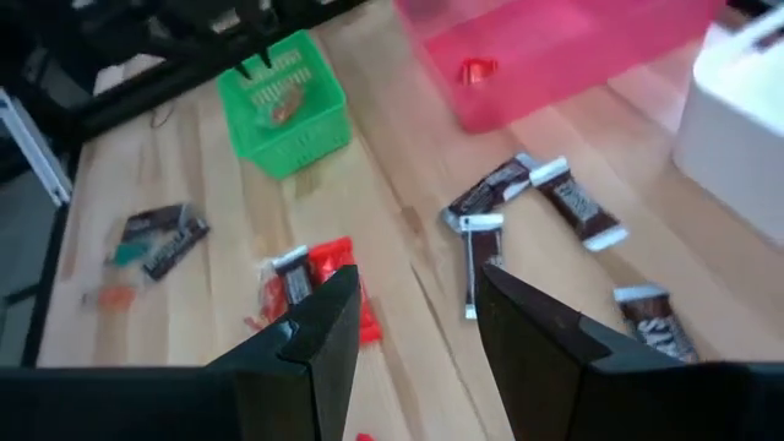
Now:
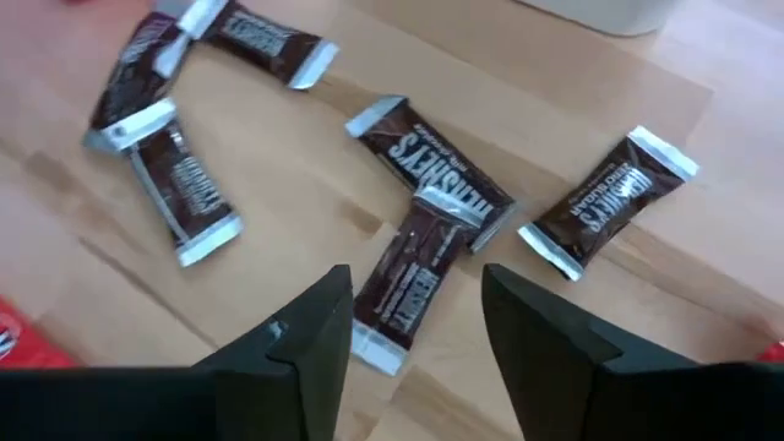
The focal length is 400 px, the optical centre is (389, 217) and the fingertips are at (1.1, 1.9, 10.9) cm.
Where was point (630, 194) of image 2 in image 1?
out of view
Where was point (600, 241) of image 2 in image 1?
out of view
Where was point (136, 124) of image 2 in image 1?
[477, 221]
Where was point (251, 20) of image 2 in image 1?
[575, 190]
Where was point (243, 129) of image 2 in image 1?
[538, 255]
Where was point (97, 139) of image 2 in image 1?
[450, 217]
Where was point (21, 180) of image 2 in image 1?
[397, 218]
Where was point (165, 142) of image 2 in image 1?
[490, 240]
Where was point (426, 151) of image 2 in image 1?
[669, 338]
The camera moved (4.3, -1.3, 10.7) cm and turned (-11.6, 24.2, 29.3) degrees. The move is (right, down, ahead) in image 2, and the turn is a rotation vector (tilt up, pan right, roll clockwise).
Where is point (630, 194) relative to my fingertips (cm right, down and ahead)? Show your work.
Same point in image 1: out of view, so can't triangulate
Depth by eye ≈ 16.2 cm
Right of the camera ≈ 9.9 cm
Down from the camera ≈ -1.0 cm
Offset = (right, down, depth) − fingertips = (9.9, -1.0, 16.2) − (1.1, 1.9, 10.9) = (8.8, -2.9, 5.3) cm
Between the fingers? no
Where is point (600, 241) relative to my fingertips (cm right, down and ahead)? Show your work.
Same point in image 1: out of view, so can't triangulate
Depth by eye ≈ 16.0 cm
Right of the camera = (x − centre x) × depth ÷ focal length = (600 − 389) × 16.0 ÷ 400 = 8.4 cm
Down from the camera = (y − centre y) × depth ÷ focal length = (241 − 217) × 16.0 ÷ 400 = 1.0 cm
Offset = (right, down, depth) − fingertips = (8.4, 1.0, 16.0) − (1.1, 1.9, 10.9) = (7.3, -0.9, 5.1) cm
Between the fingers? no
